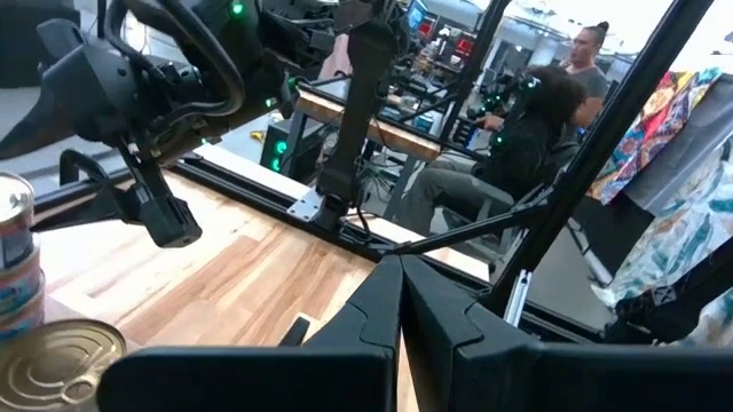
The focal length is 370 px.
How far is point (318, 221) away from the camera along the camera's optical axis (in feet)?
2.470

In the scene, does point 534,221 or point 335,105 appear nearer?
point 534,221

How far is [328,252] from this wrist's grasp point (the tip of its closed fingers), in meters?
0.620

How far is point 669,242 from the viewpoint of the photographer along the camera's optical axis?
300.1 centimetres

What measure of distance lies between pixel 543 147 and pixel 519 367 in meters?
1.907

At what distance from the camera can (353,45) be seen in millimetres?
528

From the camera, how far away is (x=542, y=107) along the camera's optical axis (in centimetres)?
177.3

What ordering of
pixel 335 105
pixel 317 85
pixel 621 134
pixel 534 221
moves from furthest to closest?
pixel 317 85 > pixel 335 105 > pixel 534 221 > pixel 621 134

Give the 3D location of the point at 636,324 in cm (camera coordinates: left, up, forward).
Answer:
(-49.2, -21.2, 67.5)

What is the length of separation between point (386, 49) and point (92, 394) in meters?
0.491

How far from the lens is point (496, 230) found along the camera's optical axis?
660 mm

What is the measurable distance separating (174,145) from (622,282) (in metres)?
3.948

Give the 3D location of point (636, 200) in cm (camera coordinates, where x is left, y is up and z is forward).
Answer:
(-262.2, 8.1, 360.1)

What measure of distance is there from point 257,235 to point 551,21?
431.6cm

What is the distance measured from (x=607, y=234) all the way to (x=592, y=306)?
3.493 ft

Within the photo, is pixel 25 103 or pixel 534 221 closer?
pixel 534 221

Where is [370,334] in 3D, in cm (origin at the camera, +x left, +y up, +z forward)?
(0.0, -2.1, 6.1)

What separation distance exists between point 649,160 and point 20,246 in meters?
4.539

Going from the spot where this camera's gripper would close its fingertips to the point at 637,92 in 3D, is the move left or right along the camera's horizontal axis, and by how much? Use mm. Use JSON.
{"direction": "right", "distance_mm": 381}

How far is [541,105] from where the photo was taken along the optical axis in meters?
1.772

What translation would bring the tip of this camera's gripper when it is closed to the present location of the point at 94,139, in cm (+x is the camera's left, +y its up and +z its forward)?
(17.0, 6.0, 10.4)

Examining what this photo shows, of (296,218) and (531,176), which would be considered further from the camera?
(531,176)

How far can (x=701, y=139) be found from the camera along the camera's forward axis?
3197 millimetres

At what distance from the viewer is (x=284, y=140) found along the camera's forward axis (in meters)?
2.391

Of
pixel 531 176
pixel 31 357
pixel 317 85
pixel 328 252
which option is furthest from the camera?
pixel 317 85

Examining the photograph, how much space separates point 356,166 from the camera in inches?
26.09

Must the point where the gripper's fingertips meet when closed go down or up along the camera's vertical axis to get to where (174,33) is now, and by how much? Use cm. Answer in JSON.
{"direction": "up", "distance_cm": 12.1}
